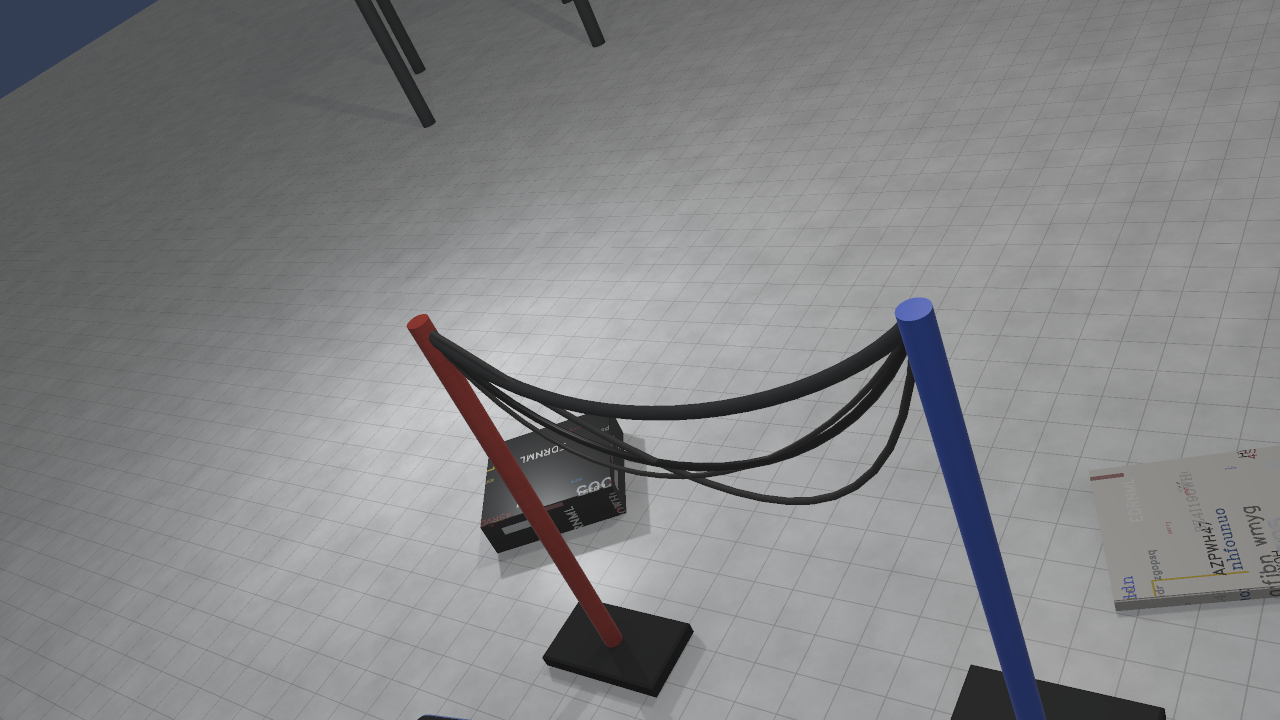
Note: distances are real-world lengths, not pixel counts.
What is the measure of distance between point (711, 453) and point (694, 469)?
16.08 inches

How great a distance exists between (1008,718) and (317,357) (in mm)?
1134

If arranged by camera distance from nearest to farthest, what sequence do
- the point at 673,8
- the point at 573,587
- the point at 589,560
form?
the point at 573,587
the point at 589,560
the point at 673,8

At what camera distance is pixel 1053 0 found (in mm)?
1581

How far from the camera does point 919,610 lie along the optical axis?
848 millimetres

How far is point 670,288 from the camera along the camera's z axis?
1358 millimetres

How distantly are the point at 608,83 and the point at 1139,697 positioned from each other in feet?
4.985

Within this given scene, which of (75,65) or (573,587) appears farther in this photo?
(75,65)

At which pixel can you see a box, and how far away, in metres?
(556, 485), 1.072 metres

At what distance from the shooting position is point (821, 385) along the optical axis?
0.564m

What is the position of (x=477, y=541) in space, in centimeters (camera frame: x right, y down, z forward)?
(-16.8, 18.7, 111.6)

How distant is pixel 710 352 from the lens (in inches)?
48.04

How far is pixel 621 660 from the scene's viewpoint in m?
0.902

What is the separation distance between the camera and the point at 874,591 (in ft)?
2.882

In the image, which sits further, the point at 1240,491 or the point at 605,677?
the point at 605,677

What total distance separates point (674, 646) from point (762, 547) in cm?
12.6

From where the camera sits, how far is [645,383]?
1.221 m

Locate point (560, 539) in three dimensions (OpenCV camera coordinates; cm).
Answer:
(-6.2, 14.1, 84.8)
